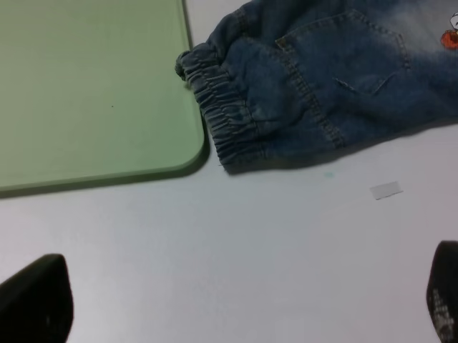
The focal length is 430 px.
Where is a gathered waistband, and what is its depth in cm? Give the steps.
Position in the image: (229, 121)
Endpoints: (192, 50), (248, 161)
Span in pixels = sqrt((248 - 192)^2 + (161 - 50)^2) = 124 px
Physical span ≈ 12.4 cm
Distance = focal length * physical span / span in pixels = 430 * 12.4 / 124 = 43.0 cm
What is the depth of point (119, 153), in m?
0.405
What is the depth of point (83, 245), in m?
0.364
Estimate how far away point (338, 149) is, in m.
0.418
